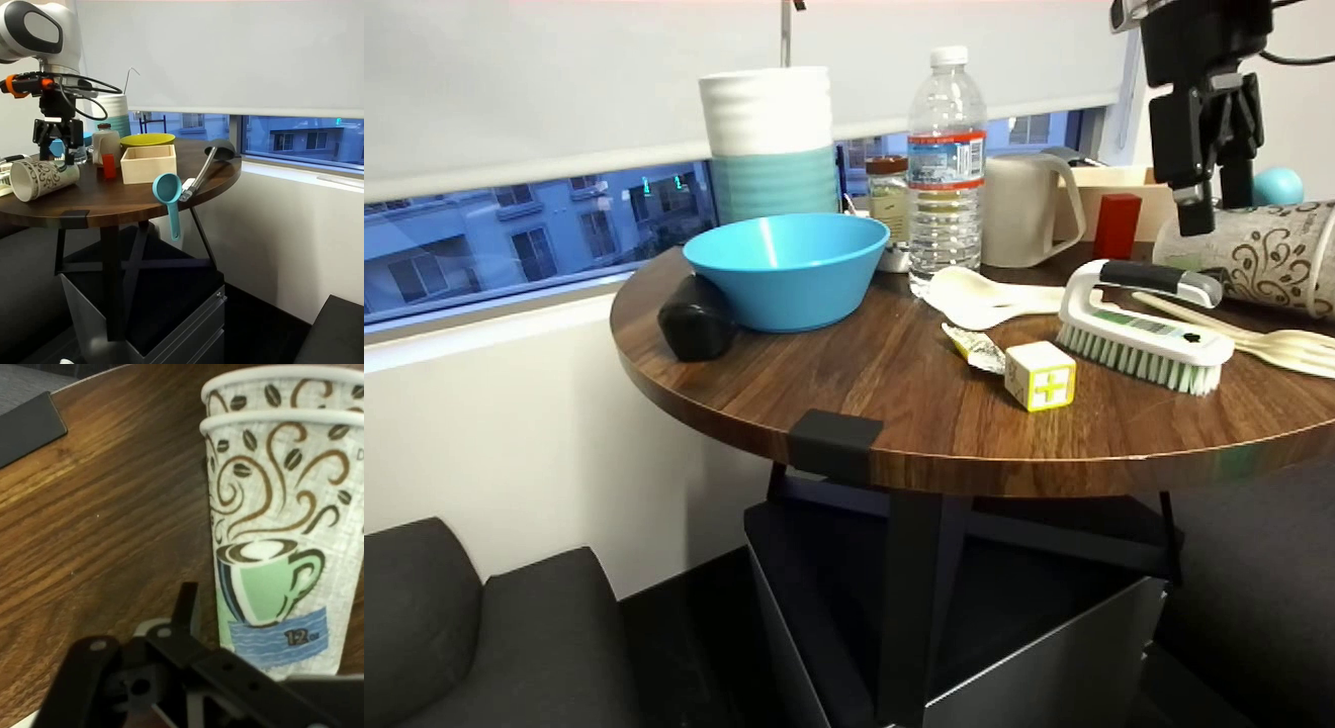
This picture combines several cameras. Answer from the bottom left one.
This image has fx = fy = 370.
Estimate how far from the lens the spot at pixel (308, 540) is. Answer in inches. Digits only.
5.5
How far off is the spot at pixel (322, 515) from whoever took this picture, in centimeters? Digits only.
13.8
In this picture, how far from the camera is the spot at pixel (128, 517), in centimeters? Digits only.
22.8
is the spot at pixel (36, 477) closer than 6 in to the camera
No
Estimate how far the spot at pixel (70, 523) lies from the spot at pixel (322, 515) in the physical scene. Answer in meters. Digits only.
0.154
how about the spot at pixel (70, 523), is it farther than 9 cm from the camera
Yes
